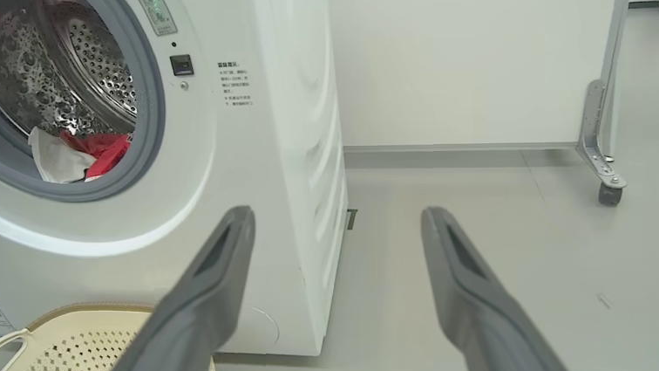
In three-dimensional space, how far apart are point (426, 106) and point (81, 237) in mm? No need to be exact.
789 mm.
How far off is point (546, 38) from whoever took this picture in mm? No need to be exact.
951 mm.
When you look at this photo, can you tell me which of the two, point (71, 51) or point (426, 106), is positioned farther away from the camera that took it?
Point (426, 106).
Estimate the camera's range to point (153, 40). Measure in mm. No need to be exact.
445 mm.
